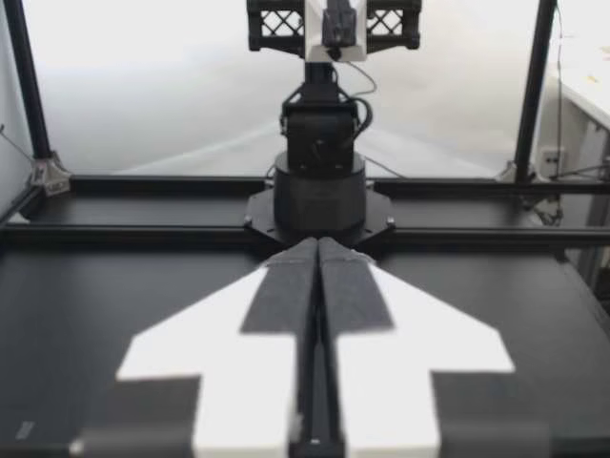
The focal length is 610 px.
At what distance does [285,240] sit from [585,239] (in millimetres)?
361

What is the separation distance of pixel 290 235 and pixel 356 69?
0.312 metres

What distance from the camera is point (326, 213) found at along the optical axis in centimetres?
67.1

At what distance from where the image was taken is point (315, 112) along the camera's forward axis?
2.024 ft

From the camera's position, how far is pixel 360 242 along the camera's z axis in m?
0.681

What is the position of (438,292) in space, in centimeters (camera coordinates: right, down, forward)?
(12.2, 7.1, 64.9)

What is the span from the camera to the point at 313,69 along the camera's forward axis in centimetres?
60.3

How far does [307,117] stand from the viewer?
0.613 metres

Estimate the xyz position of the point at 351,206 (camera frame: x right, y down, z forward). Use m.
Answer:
(0.030, -0.021, 0.680)

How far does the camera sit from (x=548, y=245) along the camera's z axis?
0.733 metres

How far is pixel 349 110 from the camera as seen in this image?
0.619m

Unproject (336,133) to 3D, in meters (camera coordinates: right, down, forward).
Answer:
(0.013, -0.094, 0.620)

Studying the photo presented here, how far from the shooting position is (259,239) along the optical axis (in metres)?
0.710

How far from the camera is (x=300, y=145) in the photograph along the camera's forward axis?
634 mm
